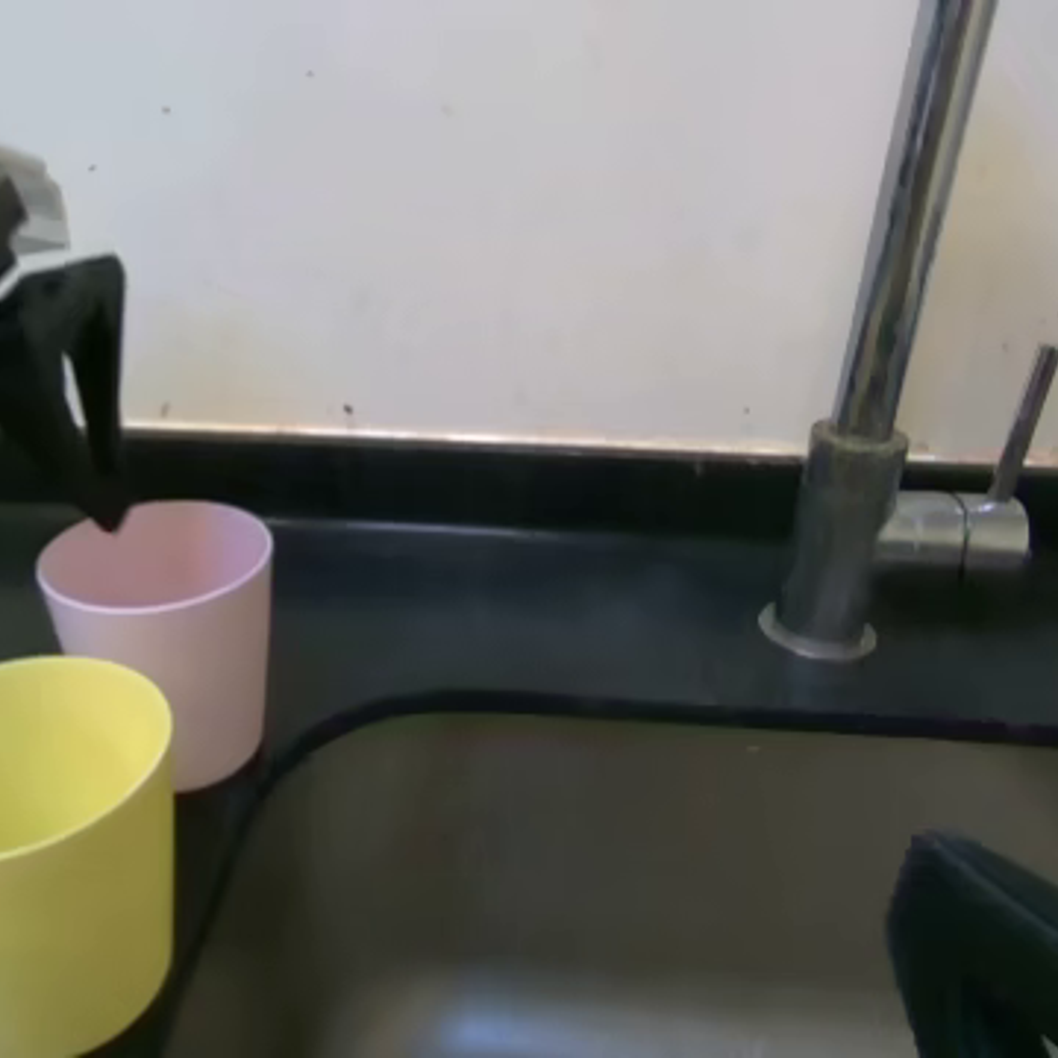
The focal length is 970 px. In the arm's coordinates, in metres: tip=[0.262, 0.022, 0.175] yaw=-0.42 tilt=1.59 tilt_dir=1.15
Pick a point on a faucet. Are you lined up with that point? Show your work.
Faucet: at (883, 383)
Where the gripper would land if it went straight down: below the image
Error right in the image ≈ 0.166 m
Error up in the image ≈ 0.286 m
Image right, in the arm's axes = (cos(yaw), sin(yaw)) = (cos(-0.42), sin(-0.42)) = (0.913, -0.408)
Image up, in the arm's axes = (-sin(yaw), cos(yaw)) = (0.408, 0.913)
Move = error right × image right + error up × image up = 0.166 × (0.913, -0.408) + 0.286 × (0.408, 0.913) = (0.268, 0.193) m
New position = tip + move = (0.262, 0.022) + (0.268, 0.193) = (0.530, 0.215) m
Length of the move = √(0.268² + 0.193²) = 0.330 m
Lined up (within 0.02 m)? 0.330 ≥ 0.02, so no
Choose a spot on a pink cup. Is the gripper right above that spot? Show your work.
Pink cup: at (163, 636)
Where the gripper would land if it went straight down: below the image
Error right in the image ≈ -0.090 m
Error up in the image ≈ 0.171 m
Image right, in the arm's axes = (cos(yaw), sin(yaw)) = (cos(-0.42), sin(-0.42)) = (0.913, -0.408)
Image up, in the arm's axes = (-sin(yaw), cos(yaw)) = (0.408, 0.913)
Move = error right × image right + error up × image up = -0.090 × (0.913, -0.408) + 0.171 × (0.408, 0.913) = (-0.012, 0.193) m
New position = tip + move = (0.262, 0.022) + (-0.012, 0.193) = (0.250, 0.215) m
Length of the move = √((-0.012)² + 0.193²) = 0.193 m
Lined up (within 0.02 m)? 0.193 ≥ 0.02, so no
